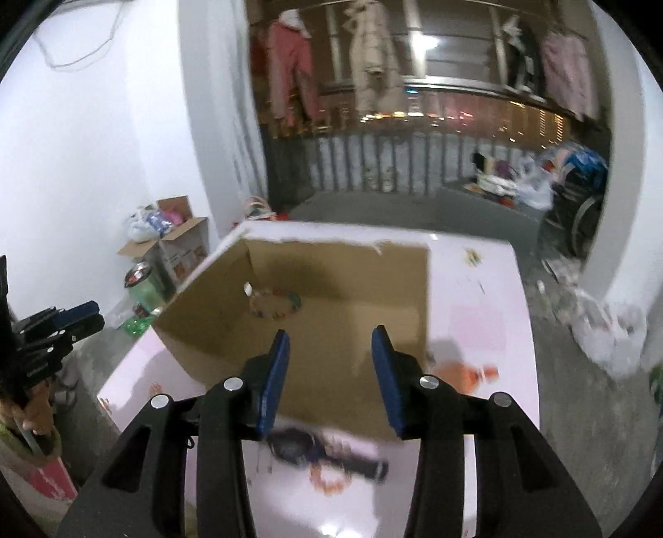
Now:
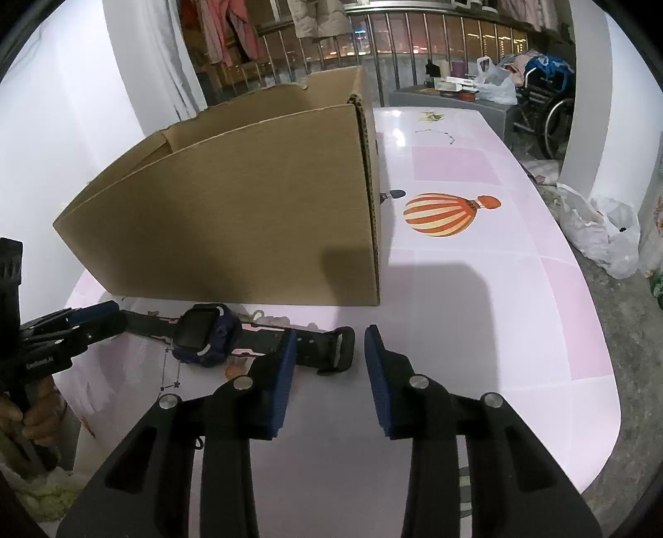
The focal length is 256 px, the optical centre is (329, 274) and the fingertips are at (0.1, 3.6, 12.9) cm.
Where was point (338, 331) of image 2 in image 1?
[381, 460]
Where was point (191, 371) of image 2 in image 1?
[279, 462]
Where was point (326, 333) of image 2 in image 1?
[373, 458]
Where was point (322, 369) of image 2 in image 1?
[367, 475]
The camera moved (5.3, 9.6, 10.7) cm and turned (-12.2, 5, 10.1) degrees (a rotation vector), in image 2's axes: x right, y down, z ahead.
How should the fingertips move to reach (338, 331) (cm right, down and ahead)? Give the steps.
In image 1: (381, 460)
Lens distortion: too large to triangulate
Depth ~ 13.1 cm
Right of the camera = (x - centre x) * depth / focal length = (338 - 329) * 13.1 / 256 = 0.5 cm
Down from the camera = (y - centre y) * depth / focal length = (331 - 274) * 13.1 / 256 = 2.9 cm
Offset = (right, down, depth) - fingertips = (0.5, 2.9, 13.1) - (0.1, 3.6, 12.9) = (0.4, -0.7, 0.2) cm
If I closed now, would that point be between the fingertips? yes
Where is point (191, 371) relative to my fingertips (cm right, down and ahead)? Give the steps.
In image 1: (279, 462)
Lens distortion: too large to triangulate
Depth ~ 14.4 cm
Right of the camera ~ -9.3 cm
Down from the camera ~ 6.5 cm
Offset = (right, down, depth) - fingertips = (-9.3, 6.5, 14.4) - (0.1, 3.6, 12.9) = (-9.4, 2.9, 1.5) cm
If I closed now, would that point be between the fingertips? no
